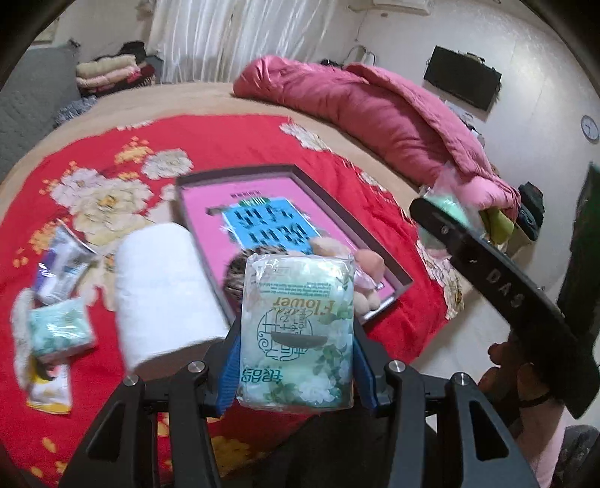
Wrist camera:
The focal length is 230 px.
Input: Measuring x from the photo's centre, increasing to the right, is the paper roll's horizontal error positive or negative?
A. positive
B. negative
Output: B
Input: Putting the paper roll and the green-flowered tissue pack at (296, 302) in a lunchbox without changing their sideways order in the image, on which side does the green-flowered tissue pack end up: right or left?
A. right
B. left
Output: A
